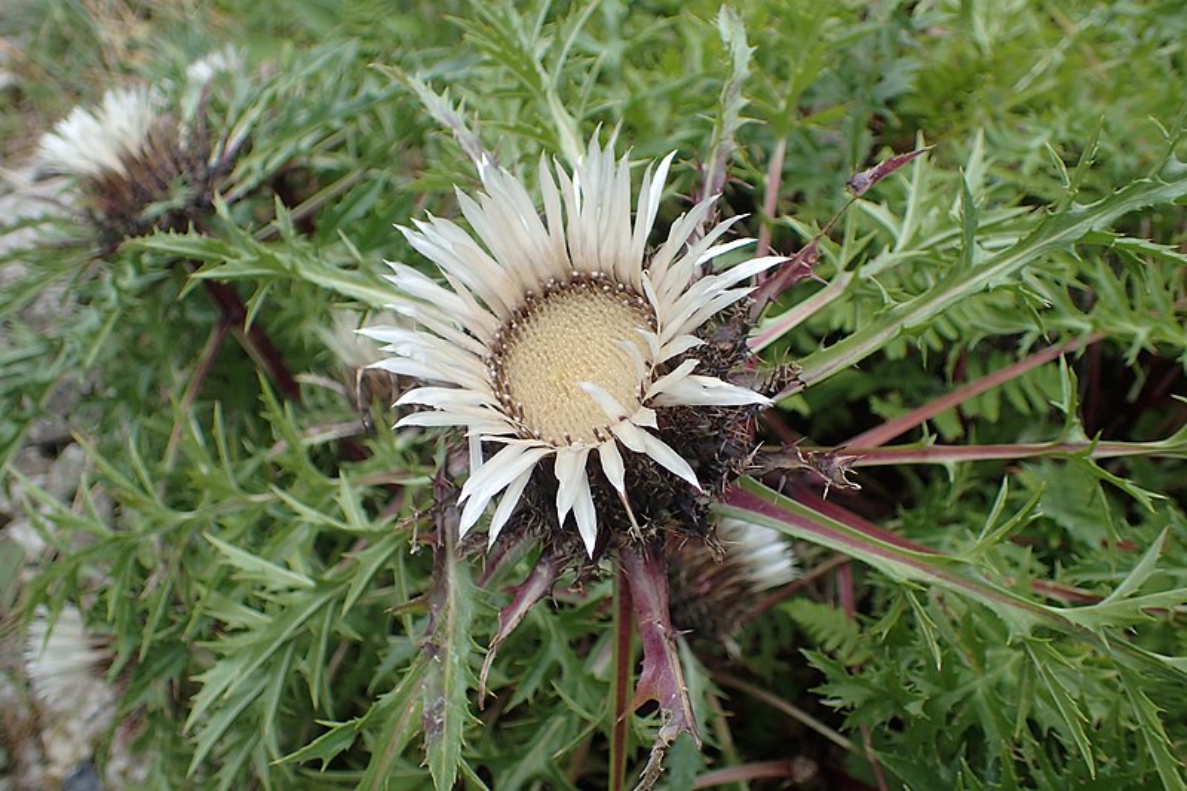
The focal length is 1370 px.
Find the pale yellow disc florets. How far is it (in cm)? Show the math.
Pixel: (570, 358)
Edge pixels: (524, 429), (620, 285)
Apparent size = √((620 − 524)² + (429 − 285)²) = 173 px
Physical size ≈ 3.3 cm
Depth = focal length × physical size ÷ apparent size = 1370 × 3.3 ÷ 173 = 26.1 cm
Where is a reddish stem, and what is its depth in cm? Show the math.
Pixel: (966, 395)
Edge pixels: (844, 445), (1103, 333)
Apparent size = √((1103 − 844)² + (445 − 333)²) = 282 px
Physical size ≈ 6.7 cm
Depth = focal length × physical size ÷ apparent size = 1370 × 6.7 ÷ 282 = 32.5 cm
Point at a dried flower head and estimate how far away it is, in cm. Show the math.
Pixel: (577, 349)
Edge pixels: (482, 174), (681, 521)
Apparent size = √((681 − 482)² + (521 − 174)²) = 400 px
Physical size ≈ 7.5 cm
Depth = focal length × physical size ÷ apparent size = 1370 × 7.5 ÷ 400 = 25.7 cm
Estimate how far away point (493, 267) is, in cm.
26.9
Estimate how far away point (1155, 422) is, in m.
0.364
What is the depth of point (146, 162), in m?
0.352
